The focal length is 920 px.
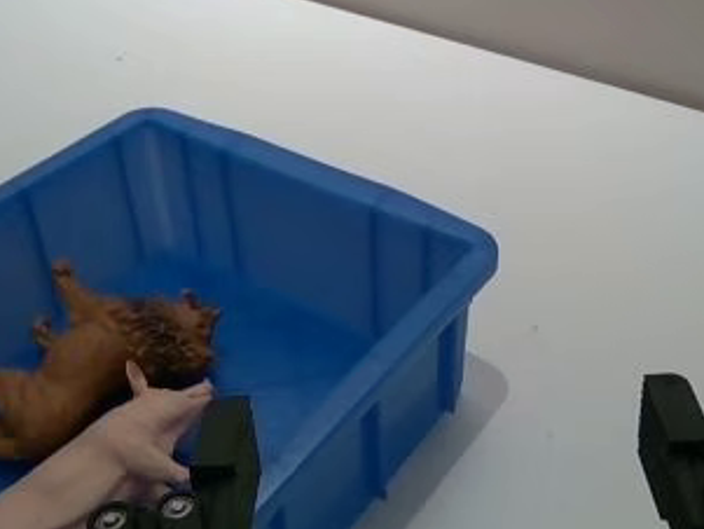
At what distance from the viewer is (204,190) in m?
0.398

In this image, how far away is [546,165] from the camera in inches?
19.04

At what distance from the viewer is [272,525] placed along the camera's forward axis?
0.265 meters

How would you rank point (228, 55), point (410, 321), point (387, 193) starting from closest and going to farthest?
1. point (410, 321)
2. point (387, 193)
3. point (228, 55)

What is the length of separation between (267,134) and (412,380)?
24.0 cm

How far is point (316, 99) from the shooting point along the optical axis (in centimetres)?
54.4

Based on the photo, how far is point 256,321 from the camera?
395 millimetres

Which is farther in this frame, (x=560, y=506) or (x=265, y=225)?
(x=265, y=225)

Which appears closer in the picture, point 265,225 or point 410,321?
point 410,321

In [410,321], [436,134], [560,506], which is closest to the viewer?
[410,321]

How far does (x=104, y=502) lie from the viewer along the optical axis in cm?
30.6

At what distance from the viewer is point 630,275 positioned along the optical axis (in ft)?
1.356

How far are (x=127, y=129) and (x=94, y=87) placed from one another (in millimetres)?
193

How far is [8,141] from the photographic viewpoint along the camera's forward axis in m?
0.521

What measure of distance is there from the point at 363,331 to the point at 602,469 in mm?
109

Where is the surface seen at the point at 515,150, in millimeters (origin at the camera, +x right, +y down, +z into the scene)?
(89, -62, 495)

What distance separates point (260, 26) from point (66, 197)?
0.930ft

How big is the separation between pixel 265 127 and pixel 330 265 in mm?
174

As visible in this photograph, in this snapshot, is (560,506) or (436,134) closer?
(560,506)

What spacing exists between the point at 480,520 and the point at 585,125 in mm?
267

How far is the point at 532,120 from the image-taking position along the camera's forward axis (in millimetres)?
517

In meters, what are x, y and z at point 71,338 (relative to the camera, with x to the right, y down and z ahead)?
(-0.102, 0.026, 0.351)

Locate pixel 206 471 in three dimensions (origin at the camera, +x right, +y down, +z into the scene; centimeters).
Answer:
(-2.4, 3.5, 16.4)
